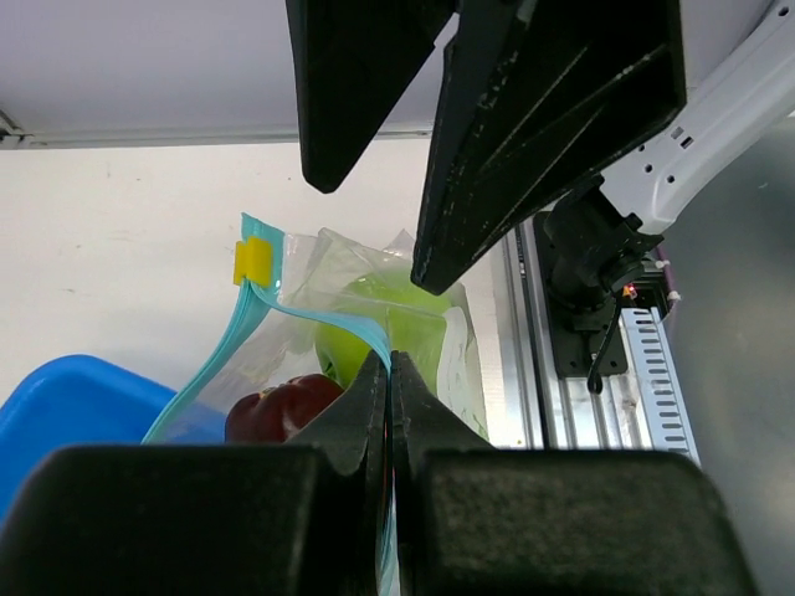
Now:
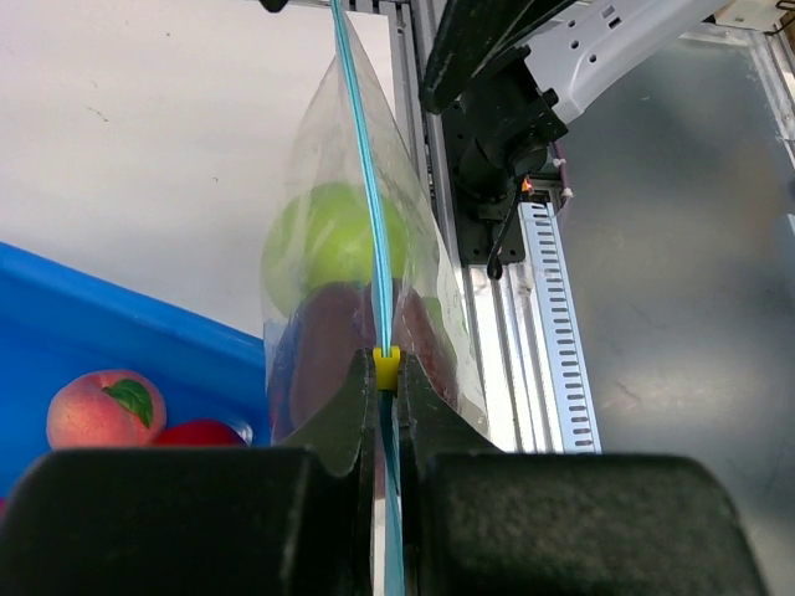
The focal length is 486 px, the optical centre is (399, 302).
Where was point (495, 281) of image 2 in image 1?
[595, 395]
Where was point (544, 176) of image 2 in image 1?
[647, 277]
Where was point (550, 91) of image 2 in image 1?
[632, 215]
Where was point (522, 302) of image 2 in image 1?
[626, 418]
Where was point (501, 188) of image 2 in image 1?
[597, 297]
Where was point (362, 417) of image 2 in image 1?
on the gripper
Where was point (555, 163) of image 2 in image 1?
[658, 265]
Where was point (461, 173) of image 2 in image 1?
[554, 284]
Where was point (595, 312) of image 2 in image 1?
[716, 428]
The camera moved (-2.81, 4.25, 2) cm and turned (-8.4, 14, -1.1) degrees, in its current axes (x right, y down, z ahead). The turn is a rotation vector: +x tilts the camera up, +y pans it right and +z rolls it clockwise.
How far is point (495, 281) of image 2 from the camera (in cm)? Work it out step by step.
Same point in image 1: (595, 395)
Lens distortion: small
Corrected for the turn = (595, 395) rotated by (8.4, -14, 1.1) degrees = (464, 321)
Shift in y = 321 - 281 = 40 px
Pixels from centre = 321 - 302 = 19 px
Depth = (focal length * move down - pixels from centre * move ahead) / shift = (486 * 4.25 - 19 * 2) / 40 = (2065.5 - 38) / 40 = 2027.5 / 40 = 50.7 cm
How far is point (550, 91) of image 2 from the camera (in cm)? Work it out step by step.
Same point in image 1: (632, 215)
Lens distortion: small
Corrected for the turn = (632, 215) rotated by (8.4, -14, 1.1) degrees = (506, 152)
Shift in y = 152 - 91 = 61 px
Pixels from centre = 152 - 302 = -150 px
Depth = (focal length * move down - pixels from centre * move ahead) / shift = (486 * 4.25 - (-150) * 2) / 61 = (2065.5 - (-300)) / 61 = 2365.5 / 61 = 38.8 cm
